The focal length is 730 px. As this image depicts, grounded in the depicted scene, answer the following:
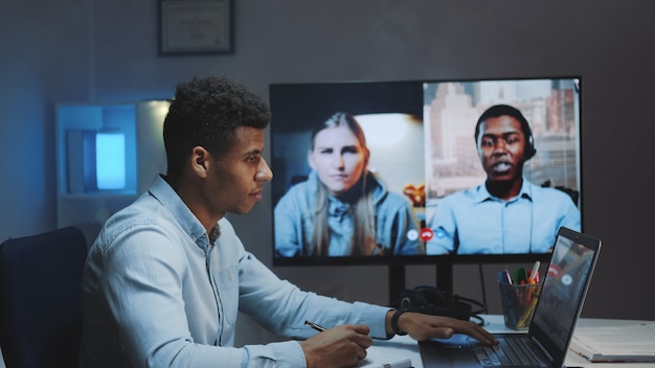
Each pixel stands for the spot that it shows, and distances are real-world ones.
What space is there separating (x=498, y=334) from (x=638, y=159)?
5.57 ft

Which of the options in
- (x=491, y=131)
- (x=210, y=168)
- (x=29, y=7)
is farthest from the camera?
(x=29, y=7)

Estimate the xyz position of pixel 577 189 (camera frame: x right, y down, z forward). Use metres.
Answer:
(0.86, 0.02, 2.50)

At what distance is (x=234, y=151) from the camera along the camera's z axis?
1439 millimetres

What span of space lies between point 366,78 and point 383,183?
81cm

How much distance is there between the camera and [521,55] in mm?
3137

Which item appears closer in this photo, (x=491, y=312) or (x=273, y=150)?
(x=273, y=150)

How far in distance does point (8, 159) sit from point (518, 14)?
2.24 m

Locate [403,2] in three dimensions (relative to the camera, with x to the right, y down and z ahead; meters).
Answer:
(0.33, -0.80, 3.19)

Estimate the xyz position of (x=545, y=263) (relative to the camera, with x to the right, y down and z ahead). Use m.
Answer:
(0.89, 0.33, 2.96)

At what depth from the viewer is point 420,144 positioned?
99.2 inches

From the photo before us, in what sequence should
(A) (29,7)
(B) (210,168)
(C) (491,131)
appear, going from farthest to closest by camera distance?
(A) (29,7)
(C) (491,131)
(B) (210,168)

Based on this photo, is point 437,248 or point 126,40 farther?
point 126,40

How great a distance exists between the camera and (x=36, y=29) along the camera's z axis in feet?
10.2

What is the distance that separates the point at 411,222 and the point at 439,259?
0.16 metres

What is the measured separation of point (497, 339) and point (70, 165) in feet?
7.00

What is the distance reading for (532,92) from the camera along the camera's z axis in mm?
2514

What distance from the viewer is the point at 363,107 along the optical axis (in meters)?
2.53

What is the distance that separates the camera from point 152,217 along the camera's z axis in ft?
4.25

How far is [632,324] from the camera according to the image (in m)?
1.76

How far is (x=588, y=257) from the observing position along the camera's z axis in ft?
4.51

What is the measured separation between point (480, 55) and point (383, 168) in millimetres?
936
